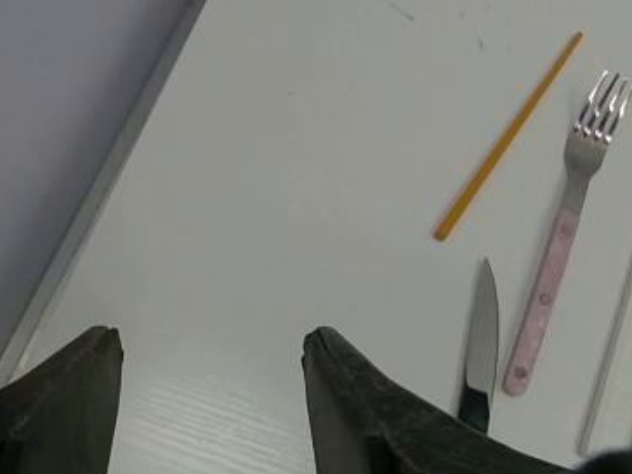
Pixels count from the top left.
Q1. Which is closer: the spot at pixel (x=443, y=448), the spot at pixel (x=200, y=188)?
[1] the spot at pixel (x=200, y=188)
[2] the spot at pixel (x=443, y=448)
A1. [2] the spot at pixel (x=443, y=448)

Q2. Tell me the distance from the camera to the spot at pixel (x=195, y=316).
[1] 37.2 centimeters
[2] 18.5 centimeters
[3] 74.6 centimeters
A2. [1] 37.2 centimeters

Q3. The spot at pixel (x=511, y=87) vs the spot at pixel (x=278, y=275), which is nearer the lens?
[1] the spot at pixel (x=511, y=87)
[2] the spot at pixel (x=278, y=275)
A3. [2] the spot at pixel (x=278, y=275)

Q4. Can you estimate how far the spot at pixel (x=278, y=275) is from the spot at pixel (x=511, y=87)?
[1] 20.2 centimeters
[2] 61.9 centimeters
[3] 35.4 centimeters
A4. [1] 20.2 centimeters

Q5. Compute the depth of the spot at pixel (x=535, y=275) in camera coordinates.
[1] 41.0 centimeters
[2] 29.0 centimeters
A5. [1] 41.0 centimeters

